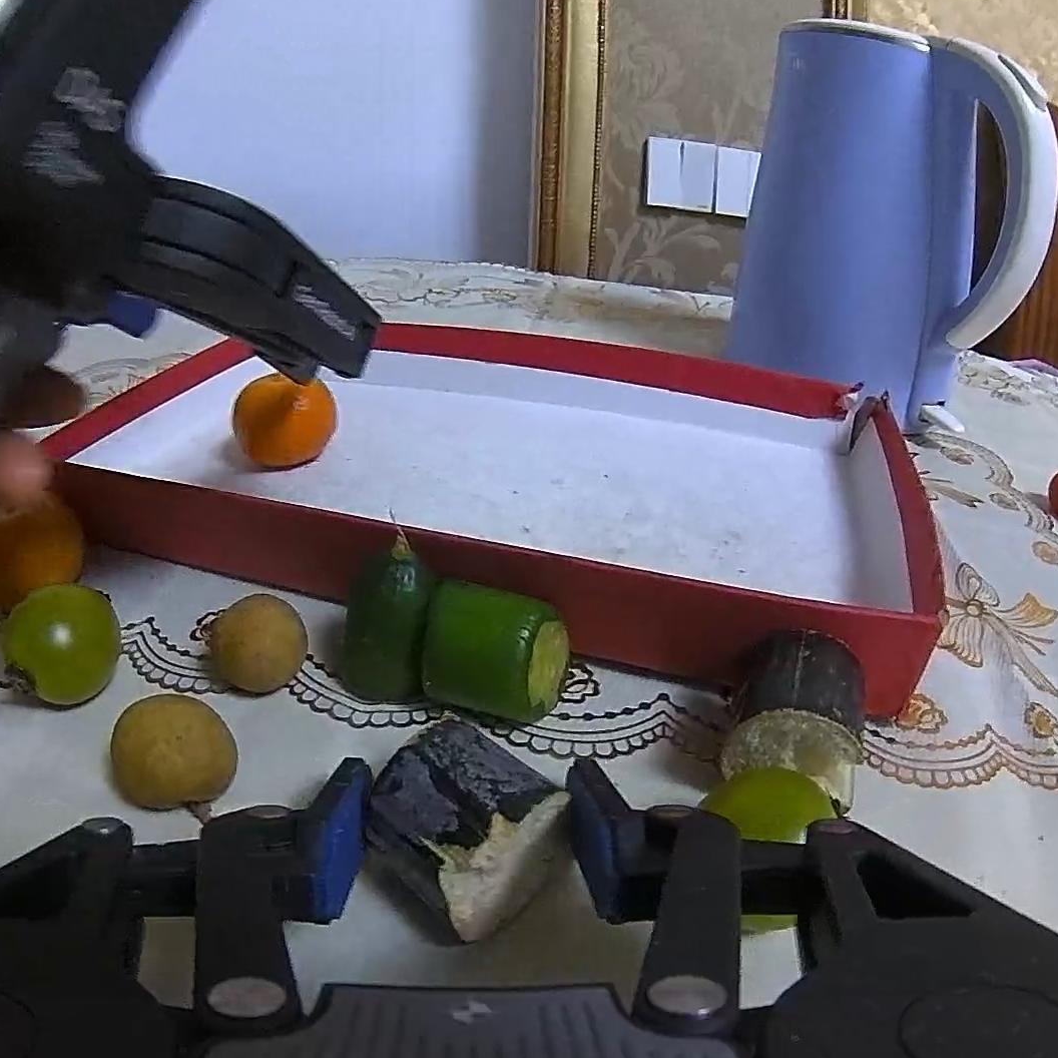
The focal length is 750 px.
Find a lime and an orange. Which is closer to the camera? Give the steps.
Lime: at (767, 812), depth ≈ 13.4 cm
Orange: at (284, 421), depth ≈ 28.5 cm
Comparison: 13.4 < 28.5
Closer to the camera: lime
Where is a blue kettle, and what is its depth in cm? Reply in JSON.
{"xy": [868, 220], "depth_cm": 31.4}
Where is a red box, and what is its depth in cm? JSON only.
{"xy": [497, 571], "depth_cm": 19.3}
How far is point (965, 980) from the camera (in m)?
0.050
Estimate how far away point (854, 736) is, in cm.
14.8
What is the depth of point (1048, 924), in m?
0.128
